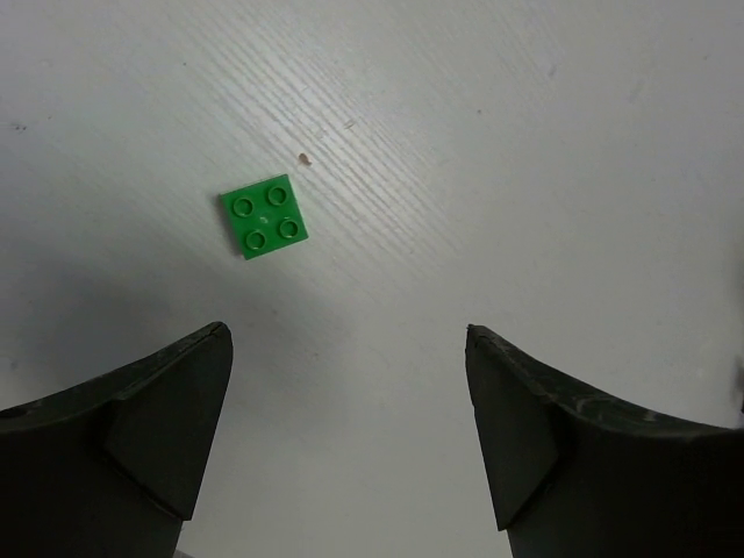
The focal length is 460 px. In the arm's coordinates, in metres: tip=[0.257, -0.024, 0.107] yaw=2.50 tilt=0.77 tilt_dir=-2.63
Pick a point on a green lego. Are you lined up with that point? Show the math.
Green lego: at (264, 214)
Spot straight below the gripper: (285, 282)
Error right in the image ≈ -0.013 m
Error up in the image ≈ 0.035 m
Image right, in the arm's axes = (cos(yaw), sin(yaw)) = (cos(2.50), sin(2.50)) = (-0.801, 0.598)
Image up, in the arm's axes = (-sin(yaw), cos(yaw)) = (-0.598, -0.801)
Move = error right * image right + error up * image up = -0.013 * (-0.801, 0.598) + 0.035 * (-0.598, -0.801) = (-0.011, -0.036) m
New position = tip + move = (0.257, -0.024) + (-0.011, -0.036) = (0.246, -0.060) m
Distance to move = sqrt((-0.011)^2 + (-0.036)^2) = 0.038 m
Lined up (within 0.02 m)? 0.038 >= 0.02, so no
